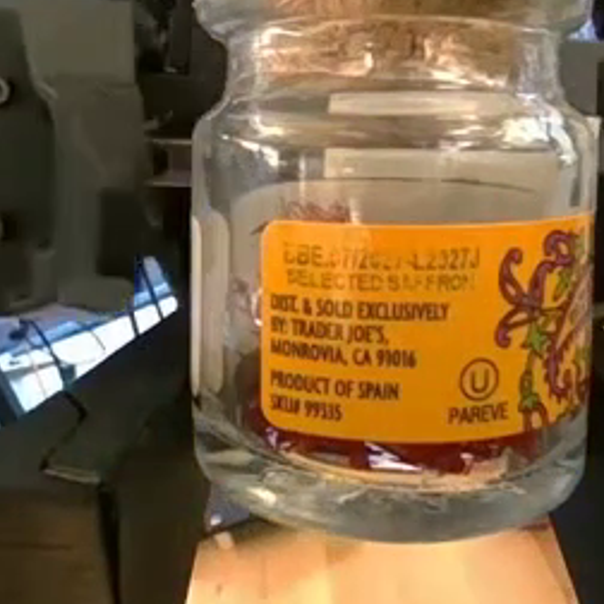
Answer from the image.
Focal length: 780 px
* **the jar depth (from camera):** 0.065 metres
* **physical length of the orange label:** 0.031 metres
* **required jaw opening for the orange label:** 0.018 metres
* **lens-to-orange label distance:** 0.065 metres
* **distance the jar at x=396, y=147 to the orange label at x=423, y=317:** 0.014 metres
